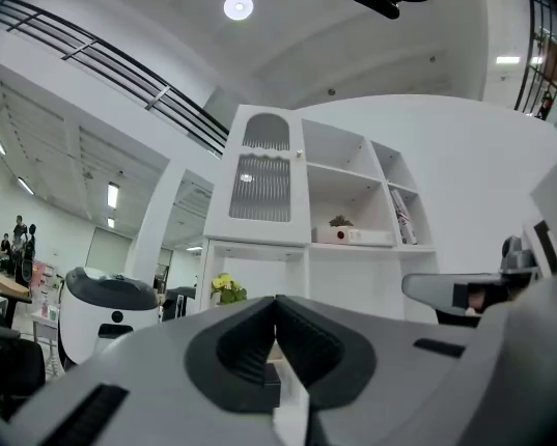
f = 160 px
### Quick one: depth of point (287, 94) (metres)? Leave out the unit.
3.555

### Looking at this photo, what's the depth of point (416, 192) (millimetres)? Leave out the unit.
687

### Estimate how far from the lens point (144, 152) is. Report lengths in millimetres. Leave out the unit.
1363

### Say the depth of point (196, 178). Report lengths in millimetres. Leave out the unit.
1879

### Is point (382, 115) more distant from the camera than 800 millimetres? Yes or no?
Yes.

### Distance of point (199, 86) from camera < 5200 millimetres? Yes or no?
Yes.

